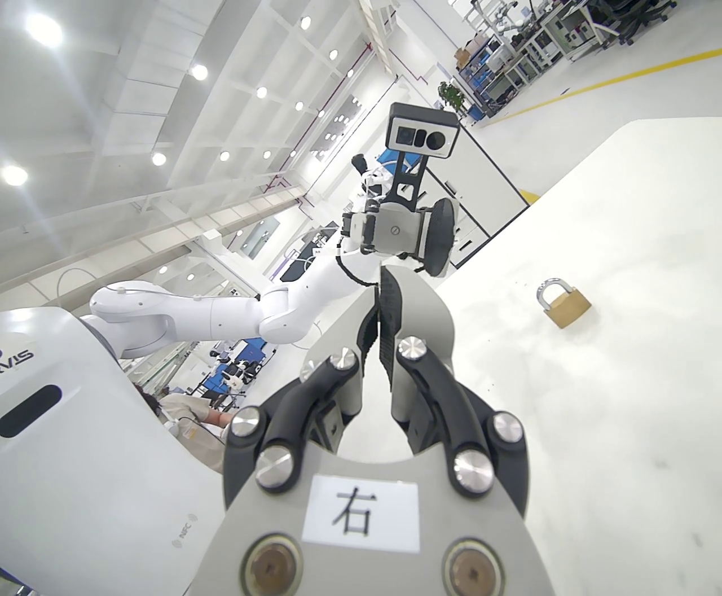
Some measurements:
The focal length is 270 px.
- Find the depth of the spot at (567,143). In cm, please. Number only.
= 253
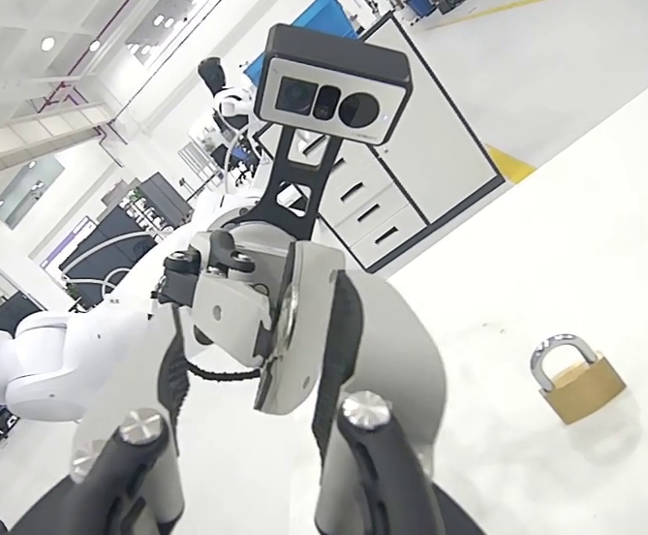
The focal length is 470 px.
- Find the depth of the spot at (424,477). In cm, please. Number only.
= 8
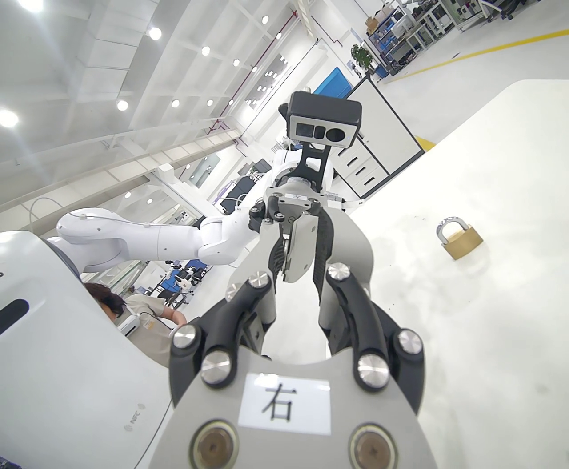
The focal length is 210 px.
- Find the depth of the spot at (326,234). In cm, please. Number only.
= 11
